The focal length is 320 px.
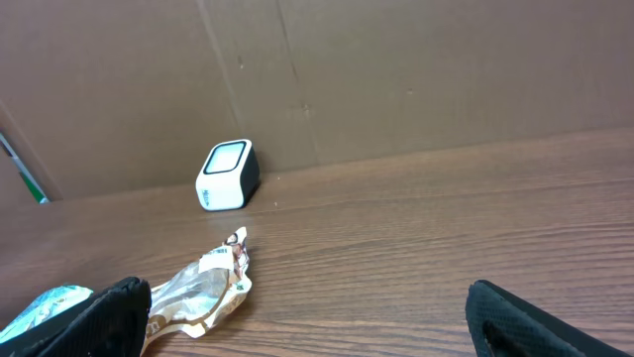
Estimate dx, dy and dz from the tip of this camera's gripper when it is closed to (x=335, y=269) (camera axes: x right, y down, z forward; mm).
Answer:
(25, 73, 282)

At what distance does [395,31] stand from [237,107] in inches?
12.97

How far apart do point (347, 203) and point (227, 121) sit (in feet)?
1.06

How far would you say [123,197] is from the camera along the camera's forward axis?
0.77m

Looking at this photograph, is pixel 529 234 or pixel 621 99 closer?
pixel 529 234

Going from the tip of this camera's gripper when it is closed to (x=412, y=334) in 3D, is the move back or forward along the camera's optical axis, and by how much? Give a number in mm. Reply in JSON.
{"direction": "forward", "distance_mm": 186}

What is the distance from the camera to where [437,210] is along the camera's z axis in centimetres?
43.3

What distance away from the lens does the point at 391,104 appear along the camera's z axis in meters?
0.58

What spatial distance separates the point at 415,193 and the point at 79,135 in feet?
2.60

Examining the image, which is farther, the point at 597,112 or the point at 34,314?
the point at 597,112

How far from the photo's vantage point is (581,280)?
0.29 meters

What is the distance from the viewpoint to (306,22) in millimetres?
545

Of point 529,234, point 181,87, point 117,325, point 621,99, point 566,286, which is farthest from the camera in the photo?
point 181,87

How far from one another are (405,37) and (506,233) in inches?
13.45

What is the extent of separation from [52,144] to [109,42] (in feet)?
1.20

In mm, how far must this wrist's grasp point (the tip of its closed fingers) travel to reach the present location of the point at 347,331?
234

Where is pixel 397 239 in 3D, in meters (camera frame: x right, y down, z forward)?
(0.104, 0.077, 0.399)

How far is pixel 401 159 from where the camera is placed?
1.979 ft

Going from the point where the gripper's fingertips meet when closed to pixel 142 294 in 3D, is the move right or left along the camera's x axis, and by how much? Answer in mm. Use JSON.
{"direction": "left", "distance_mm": 46}

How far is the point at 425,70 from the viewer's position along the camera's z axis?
1.780 feet

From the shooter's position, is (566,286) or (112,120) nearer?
(566,286)

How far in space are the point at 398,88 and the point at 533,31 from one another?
0.21 meters

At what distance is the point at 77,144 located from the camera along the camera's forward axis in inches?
31.23

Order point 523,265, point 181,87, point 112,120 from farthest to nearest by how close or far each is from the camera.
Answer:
point 112,120 > point 181,87 > point 523,265

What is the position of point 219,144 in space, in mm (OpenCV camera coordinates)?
(-187, -65, 633)

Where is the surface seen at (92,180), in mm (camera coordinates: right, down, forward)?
(-586, 10, 843)

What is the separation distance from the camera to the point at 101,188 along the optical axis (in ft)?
2.79
